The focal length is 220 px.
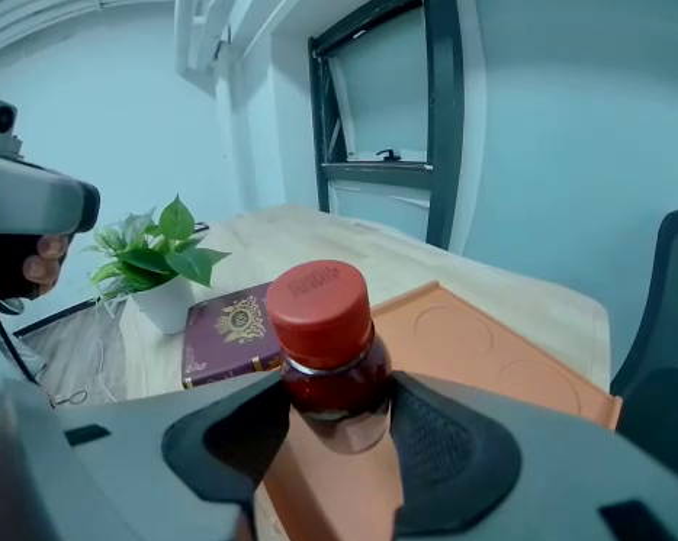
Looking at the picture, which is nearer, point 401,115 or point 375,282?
point 375,282

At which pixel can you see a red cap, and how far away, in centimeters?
[320, 325], 6.7 centimeters

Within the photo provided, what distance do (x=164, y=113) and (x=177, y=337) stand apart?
7.333 ft

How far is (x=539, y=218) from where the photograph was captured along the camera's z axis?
58.4 cm

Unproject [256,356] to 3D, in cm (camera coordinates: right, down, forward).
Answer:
(-9.3, 9.6, 22.9)

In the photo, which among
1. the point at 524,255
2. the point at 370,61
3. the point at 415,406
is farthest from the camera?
the point at 370,61

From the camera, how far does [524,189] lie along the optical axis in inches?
23.42

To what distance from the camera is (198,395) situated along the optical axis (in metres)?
0.069

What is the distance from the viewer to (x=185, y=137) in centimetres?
155.7

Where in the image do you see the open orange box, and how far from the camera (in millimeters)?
(491, 364), 168 millimeters

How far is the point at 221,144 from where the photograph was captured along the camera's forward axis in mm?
1741

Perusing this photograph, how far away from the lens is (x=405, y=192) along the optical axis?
988mm

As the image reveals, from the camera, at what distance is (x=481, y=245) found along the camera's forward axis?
80.6 centimetres

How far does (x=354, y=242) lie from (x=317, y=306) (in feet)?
1.868

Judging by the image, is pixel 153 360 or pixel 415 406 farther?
pixel 153 360

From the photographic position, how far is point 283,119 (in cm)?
118.1

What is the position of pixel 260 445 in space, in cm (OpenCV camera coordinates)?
(-3.4, 7.6, 7.8)

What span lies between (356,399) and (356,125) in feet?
5.005

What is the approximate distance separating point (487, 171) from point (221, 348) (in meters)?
0.947
